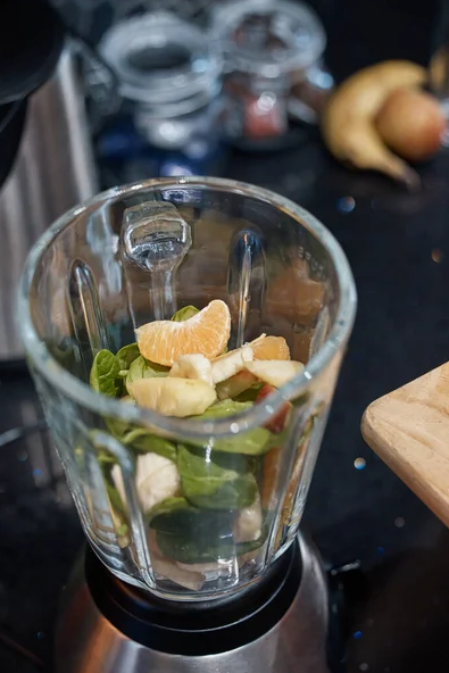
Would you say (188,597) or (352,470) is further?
(352,470)

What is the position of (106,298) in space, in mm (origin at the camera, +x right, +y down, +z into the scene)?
(-63, -20, 462)

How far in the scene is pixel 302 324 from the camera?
0.44 metres

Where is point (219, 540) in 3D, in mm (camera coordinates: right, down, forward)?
(-2, 91, 386)

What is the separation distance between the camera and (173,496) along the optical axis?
0.36 meters

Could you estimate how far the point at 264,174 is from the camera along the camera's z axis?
883 mm

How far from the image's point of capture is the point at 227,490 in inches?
14.4

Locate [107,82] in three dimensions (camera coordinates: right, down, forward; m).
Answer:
(-0.12, -0.25, 0.86)

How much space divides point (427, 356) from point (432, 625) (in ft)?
0.81

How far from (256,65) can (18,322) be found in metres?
0.57

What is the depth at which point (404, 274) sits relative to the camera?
0.79 metres

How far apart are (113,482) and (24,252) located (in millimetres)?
344

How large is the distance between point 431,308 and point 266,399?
1.51 ft

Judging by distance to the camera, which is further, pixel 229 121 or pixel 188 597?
pixel 229 121

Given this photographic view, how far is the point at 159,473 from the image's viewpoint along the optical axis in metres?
0.36

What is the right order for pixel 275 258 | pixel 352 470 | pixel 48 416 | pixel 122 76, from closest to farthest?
1. pixel 48 416
2. pixel 275 258
3. pixel 352 470
4. pixel 122 76

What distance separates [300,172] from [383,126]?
93mm

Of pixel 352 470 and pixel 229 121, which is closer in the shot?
pixel 352 470

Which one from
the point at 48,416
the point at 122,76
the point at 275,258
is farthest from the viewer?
the point at 122,76

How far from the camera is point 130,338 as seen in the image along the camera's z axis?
0.47 metres

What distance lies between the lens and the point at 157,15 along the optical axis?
0.88 m

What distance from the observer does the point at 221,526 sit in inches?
14.9

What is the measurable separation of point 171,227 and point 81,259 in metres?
0.05
